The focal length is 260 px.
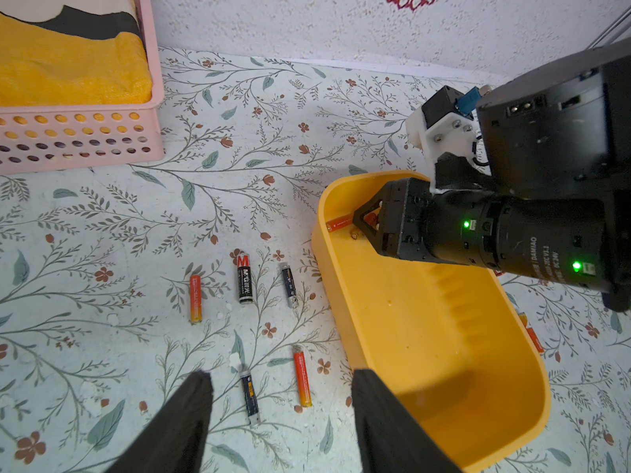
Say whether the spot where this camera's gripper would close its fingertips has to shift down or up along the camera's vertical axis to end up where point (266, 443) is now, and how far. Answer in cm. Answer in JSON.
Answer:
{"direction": "down", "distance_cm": 11.4}

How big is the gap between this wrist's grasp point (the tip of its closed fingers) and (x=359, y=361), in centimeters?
14.6

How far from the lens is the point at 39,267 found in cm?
21.8

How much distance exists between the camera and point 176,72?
35.1 centimetres

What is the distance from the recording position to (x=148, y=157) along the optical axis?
28.1 cm

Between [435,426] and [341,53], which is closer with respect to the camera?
[435,426]

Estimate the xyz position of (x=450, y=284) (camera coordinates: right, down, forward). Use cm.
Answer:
(15.2, 5.1, 32.1)

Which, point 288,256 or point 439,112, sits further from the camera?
point 288,256

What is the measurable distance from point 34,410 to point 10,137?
0.22 meters

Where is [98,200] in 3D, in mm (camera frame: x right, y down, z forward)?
(-227, -35, 255)

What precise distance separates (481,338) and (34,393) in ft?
1.35

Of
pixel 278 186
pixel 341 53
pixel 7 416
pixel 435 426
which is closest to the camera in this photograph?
pixel 7 416

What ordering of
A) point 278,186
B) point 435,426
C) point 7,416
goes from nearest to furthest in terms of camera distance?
point 7,416, point 435,426, point 278,186

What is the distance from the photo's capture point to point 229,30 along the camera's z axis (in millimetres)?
398

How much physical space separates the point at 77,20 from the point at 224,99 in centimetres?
16.3

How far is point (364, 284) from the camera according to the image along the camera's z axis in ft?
1.00

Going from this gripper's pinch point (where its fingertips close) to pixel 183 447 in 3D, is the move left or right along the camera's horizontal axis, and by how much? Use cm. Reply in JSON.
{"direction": "left", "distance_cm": 2.1}

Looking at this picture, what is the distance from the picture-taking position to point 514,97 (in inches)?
5.75

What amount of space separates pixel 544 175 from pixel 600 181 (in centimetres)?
1.9

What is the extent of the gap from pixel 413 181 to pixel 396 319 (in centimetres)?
14.4

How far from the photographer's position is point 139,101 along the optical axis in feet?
0.75

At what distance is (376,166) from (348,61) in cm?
21.9

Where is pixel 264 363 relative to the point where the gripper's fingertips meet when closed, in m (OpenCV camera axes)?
(-0.040, 0.063, 0.152)

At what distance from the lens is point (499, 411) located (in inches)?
10.49

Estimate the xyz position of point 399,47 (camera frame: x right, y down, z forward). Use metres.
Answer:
(0.149, -0.320, 0.492)

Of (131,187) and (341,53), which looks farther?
(341,53)

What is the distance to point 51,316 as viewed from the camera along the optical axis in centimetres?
20.8
